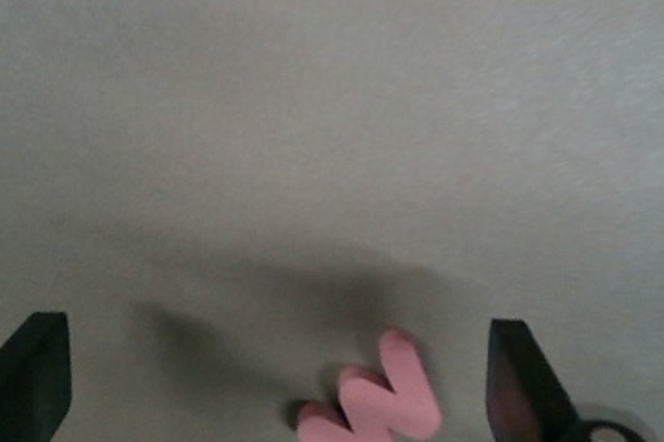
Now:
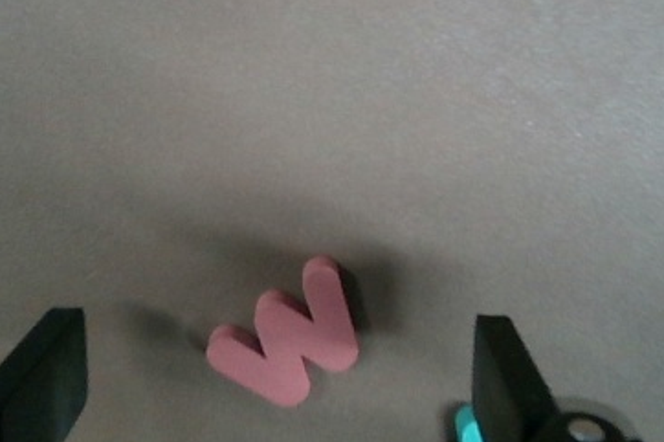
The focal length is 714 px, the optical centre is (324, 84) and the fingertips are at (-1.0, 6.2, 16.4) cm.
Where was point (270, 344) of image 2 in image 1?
[357, 419]
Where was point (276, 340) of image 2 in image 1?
[362, 415]
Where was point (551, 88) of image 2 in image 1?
[590, 144]
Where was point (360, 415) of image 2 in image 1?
out of view
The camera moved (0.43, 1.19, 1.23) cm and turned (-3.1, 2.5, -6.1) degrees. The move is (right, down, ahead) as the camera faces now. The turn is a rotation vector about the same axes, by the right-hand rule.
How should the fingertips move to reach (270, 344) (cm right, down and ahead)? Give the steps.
Match in image 1: (357, 419)
Lens distortion: small
Without the rotation = (357, 419) rotated by (3.1, -2.5, 6.1) degrees = (293, 373)
Parallax in y = 373 − 344 = 29 px
Pixels from centre = 373 − 84 = 289 px
Depth = (focal length × move down − pixels from centre × move ahead) ÷ parallax = (714 × 1.19 − 289 × 1.23) ÷ 29 = (849.66 − 355.47) ÷ 29 = 494.19 ÷ 29 = 17.0 cm
Right of the camera = (x − centre x) × depth ÷ focal length = (270 − 324) × 17.0 ÷ 714 = -1.3 cm
Down from the camera = (y − centre y) × depth ÷ focal length = (344 − 84) × 17.0 ÷ 714 = 6.2 cm
From the fingertips = (right, down, depth) − fingertips = (-1.3, 6.2, 17.0) − (-1.0, 6.2, 16.4) = (-0.3, 0.0, 0.6) cm
Would the fingertips close on that exact spot? maybe
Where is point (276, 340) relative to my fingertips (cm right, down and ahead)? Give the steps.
Match in image 1: (362, 415)
Lens distortion: small
Without the rotation = (362, 415) rotated by (3.1, -2.5, 6.1) degrees = (298, 370)
Parallax in y = 370 − 340 = 30 px
Pixels from centre = 370 − 84 = 286 px
Depth = (focal length × move down − pixels from centre × move ahead) ÷ parallax = (714 × 1.19 − 286 × 1.23) ÷ 30 = (849.66 − 351.78) ÷ 30 = 497.88 ÷ 30 = 16.6 cm
Right of the camera = (x − centre x) × depth ÷ focal length = (276 − 324) × 16.6 ÷ 714 = -1.1 cm
Down from the camera = (y − centre y) × depth ÷ focal length = (340 − 84) × 16.6 ÷ 714 = 6.0 cm
From the fingertips = (right, down, depth) − fingertips = (-1.1, 6.0, 16.6) − (-1.0, 6.2, 16.4) = (-0.1, -0.2, 0.2) cm
Would the fingertips close on that exact spot? yes
